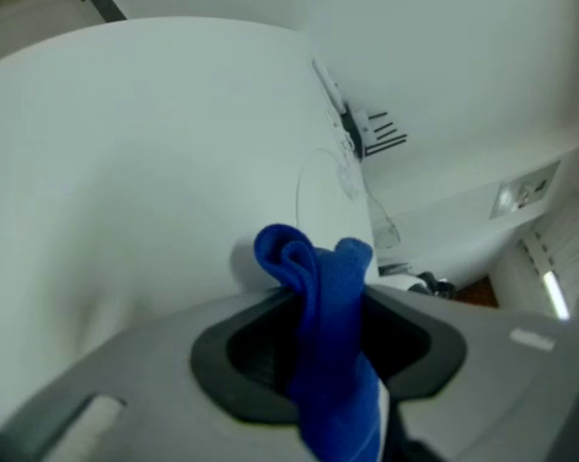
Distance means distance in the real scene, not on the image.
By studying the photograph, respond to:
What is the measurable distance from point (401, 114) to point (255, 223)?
0.973m

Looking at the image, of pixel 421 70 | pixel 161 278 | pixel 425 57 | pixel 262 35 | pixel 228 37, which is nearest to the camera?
pixel 161 278

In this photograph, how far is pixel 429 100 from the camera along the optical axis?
1.916 ft

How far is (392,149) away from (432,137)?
0.241 meters

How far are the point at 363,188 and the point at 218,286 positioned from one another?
59.8cm

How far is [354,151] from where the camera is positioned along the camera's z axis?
65.7 cm

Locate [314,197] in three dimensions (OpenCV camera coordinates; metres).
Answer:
(0.033, -0.046, 0.245)

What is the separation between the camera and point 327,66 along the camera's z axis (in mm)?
582

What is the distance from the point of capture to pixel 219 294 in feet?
0.355

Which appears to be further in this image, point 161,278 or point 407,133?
point 407,133

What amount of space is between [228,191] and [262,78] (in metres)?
0.187

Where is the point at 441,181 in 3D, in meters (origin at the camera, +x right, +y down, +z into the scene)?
(0.928, -0.273, 0.872)

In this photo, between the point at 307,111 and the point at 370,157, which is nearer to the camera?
the point at 307,111

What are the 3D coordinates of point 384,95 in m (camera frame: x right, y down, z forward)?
(0.428, -0.619, 0.632)

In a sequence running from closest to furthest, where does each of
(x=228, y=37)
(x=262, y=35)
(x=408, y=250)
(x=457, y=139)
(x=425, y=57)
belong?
(x=228, y=37), (x=262, y=35), (x=425, y=57), (x=457, y=139), (x=408, y=250)

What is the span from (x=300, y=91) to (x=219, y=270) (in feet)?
1.211

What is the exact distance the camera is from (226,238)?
0.392ft

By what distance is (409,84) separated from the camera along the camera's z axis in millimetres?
553

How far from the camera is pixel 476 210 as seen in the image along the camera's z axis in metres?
0.880

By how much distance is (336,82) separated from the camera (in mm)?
638

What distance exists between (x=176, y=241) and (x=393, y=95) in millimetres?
979

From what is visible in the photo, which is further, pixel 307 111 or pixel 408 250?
pixel 408 250

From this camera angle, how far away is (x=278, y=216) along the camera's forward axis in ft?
0.555
